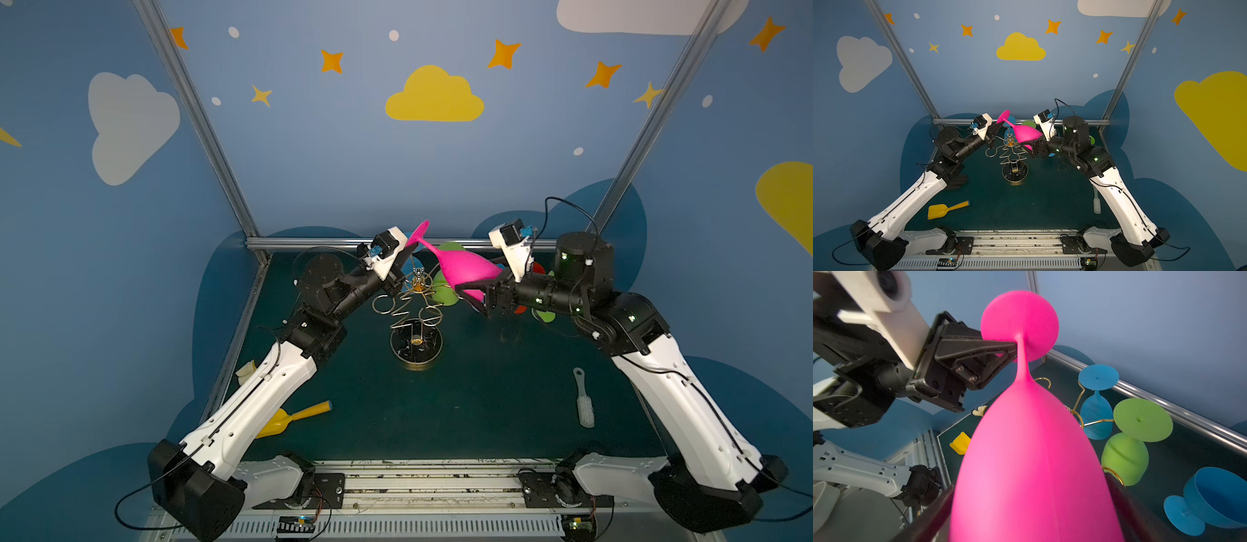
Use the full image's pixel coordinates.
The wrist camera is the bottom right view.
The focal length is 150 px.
The hand-frame displacement from the fingertips to the pink bowl located at (1029, 459) is 0.0 cm to the right, 3.8 cm up and 1.7 cm back.
